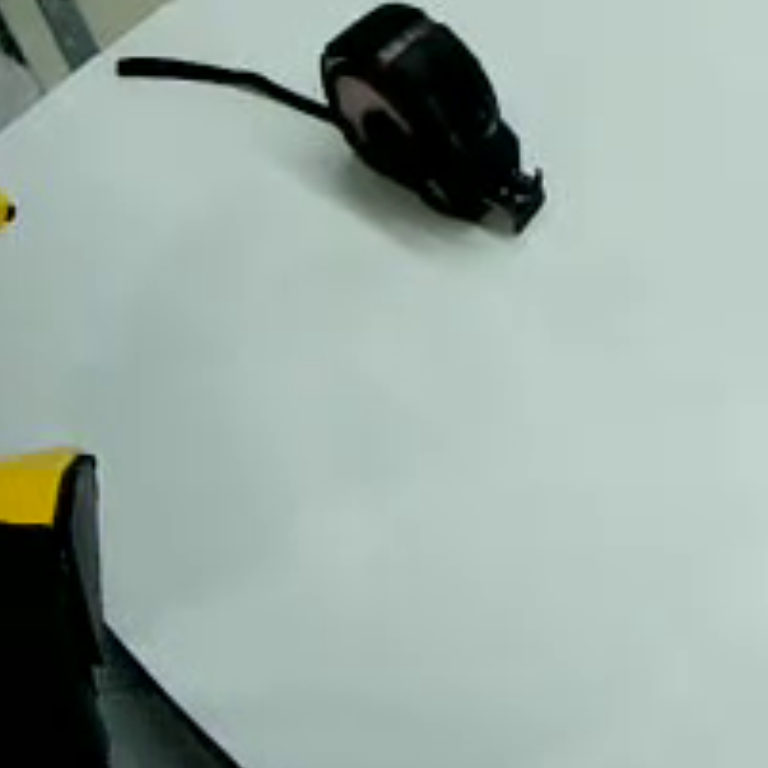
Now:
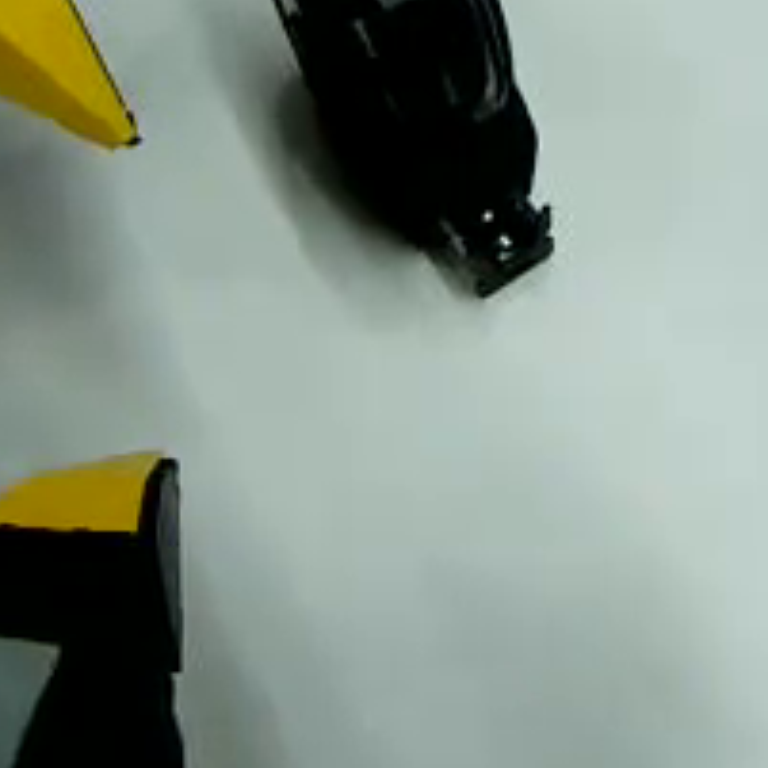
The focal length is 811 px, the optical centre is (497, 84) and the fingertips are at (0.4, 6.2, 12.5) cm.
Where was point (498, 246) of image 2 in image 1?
[517, 202]
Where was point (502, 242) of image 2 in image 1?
[518, 199]
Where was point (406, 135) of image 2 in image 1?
[458, 158]
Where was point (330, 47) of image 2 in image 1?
[409, 123]
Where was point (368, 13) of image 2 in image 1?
[432, 92]
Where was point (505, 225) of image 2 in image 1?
[515, 190]
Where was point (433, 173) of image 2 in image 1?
[467, 177]
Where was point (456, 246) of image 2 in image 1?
[496, 209]
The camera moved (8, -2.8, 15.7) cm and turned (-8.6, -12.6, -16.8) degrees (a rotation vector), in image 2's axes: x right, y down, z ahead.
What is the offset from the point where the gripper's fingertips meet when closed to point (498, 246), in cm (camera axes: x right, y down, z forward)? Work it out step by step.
In image 1: (517, 202)
Lens distortion: small
Corrected for the turn = (517, 202) rotated by (8.6, 12.6, 16.8) degrees = (678, 109)
Shift in x = 678 − 498 = 180 px
Pixels from centre = 678 − 497 = 181 px
Depth = (focal length × move right − pixels from centre × move ahead) / shift = (811 × 8 − 181 × 15.7) / 180 = (6488 − 2841.7) / 180 = 3646.3 / 180 = 20.3 cm
Right of the camera = (x − centre x) × depth / focal length = (498 − 497) × 20.3 / 811 = 0.0 cm
Down from the camera = (y − centre y) × depth / focal length = (246 − 84) × 20.3 / 811 = 4.1 cm
Offset = (right, down, depth) − fingertips = (0.0, 4.1, 20.3) − (0.4, 6.2, 12.5) = (-0.4, -2.1, 7.8) cm
Is that point where the fingertips would close? no
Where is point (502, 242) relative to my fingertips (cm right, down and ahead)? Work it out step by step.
In image 1: (518, 199)
Lens distortion: small
Corrected for the turn = (518, 199) rotated by (8.6, 12.6, 16.8) degrees = (680, 107)
Shift in x = 680 − 502 = 178 px
Pixels from centre = 680 − 497 = 183 px
Depth = (focal length × move right − pixels from centre × move ahead) / shift = (811 × 8 − 183 × 15.7) / 178 = (6488 − 2873.1) / 178 = 3614.9 / 178 = 20.3 cm
Right of the camera = (x − centre x) × depth / focal length = (502 − 497) × 20.3 / 811 = 0.1 cm
Down from the camera = (y − centre y) × depth / focal length = (242 − 84) × 20.3 / 811 = 4.0 cm
Offset = (right, down, depth) − fingertips = (0.1, 4.0, 20.3) − (0.4, 6.2, 12.5) = (-0.3, -2.2, 7.8) cm
Is that point where the fingertips would close? no
